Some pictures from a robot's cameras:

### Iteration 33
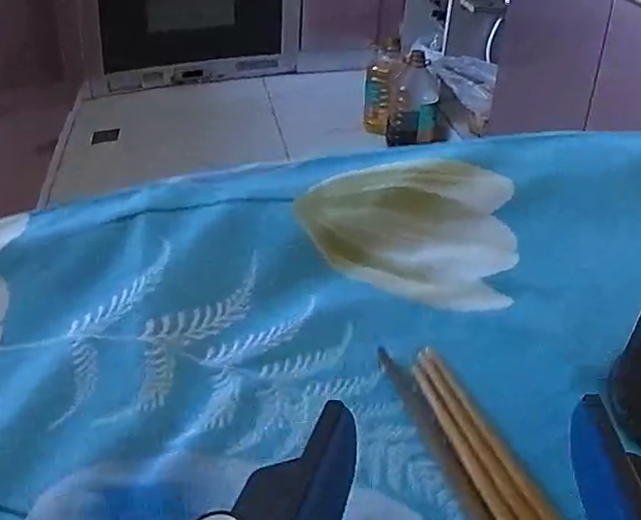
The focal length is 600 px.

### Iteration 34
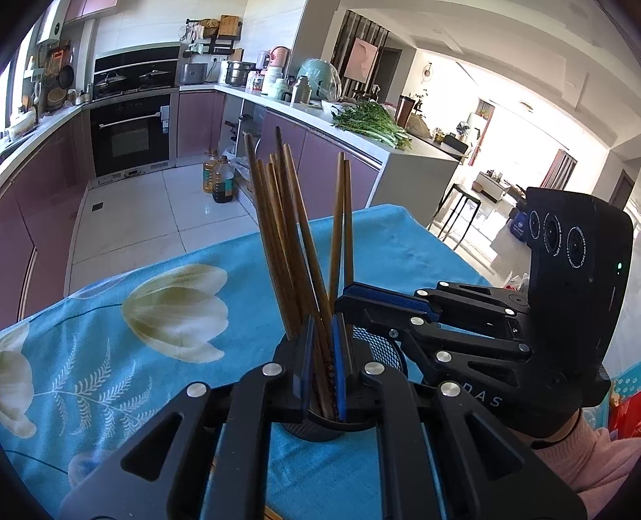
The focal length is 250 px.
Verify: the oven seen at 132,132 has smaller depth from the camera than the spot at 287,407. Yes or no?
no
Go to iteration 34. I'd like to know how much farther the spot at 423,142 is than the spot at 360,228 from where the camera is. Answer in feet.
around 2.1 ft
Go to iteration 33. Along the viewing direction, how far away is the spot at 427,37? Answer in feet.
around 6.4 ft
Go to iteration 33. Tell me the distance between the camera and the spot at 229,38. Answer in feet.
around 7.6 ft
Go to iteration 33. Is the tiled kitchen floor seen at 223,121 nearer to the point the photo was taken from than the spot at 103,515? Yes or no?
no
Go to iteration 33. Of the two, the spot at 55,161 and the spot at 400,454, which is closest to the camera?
the spot at 400,454
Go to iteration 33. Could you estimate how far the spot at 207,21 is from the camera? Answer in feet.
around 7.4 ft
